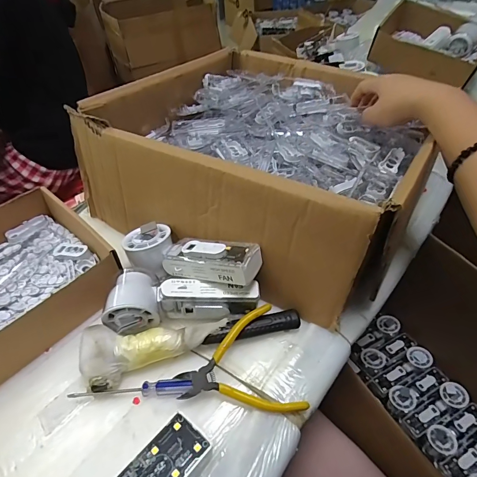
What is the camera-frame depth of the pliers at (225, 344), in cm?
33.8
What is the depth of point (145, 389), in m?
0.326
